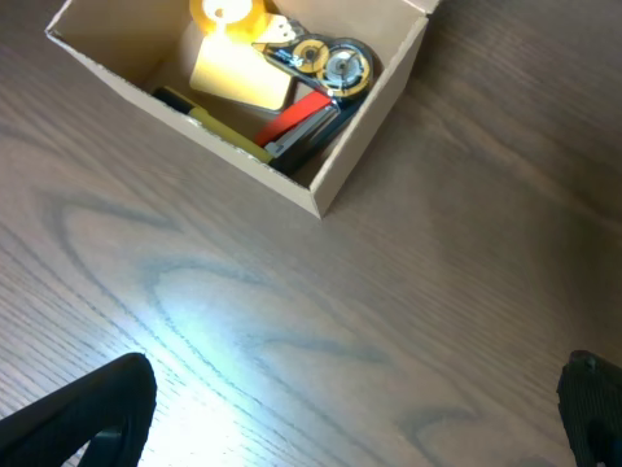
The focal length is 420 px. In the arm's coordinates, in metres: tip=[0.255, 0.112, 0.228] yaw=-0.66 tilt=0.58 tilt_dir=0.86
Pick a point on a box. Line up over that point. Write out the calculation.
Box: pixel (130, 38)
Going straight down, the gripper lands at: (344, 322)
Gap right in the image ≈ -0.156 m
Gap up in the image ≈ 0.203 m
Image right, in the arm's axes = (cos(yaw), sin(yaw)) = (cos(-0.66), sin(-0.66)) = (0.790, -0.613)
Image up, in the arm's axes = (-sin(yaw), cos(yaw)) = (0.613, 0.790)
Move = gap right * image right + gap up * image up = -0.156 * (0.790, -0.613) + 0.203 * (0.613, 0.790) = (0.001, 0.256) m
New position = tip + move = (0.255, 0.112) + (0.001, 0.256) = (0.256, 0.368) m
Length of the move = sqrt(0.001^2 + 0.256^2) = 0.256 m
Lined up before the move (within 0.02 m)? 0.256 >= 0.02, so no
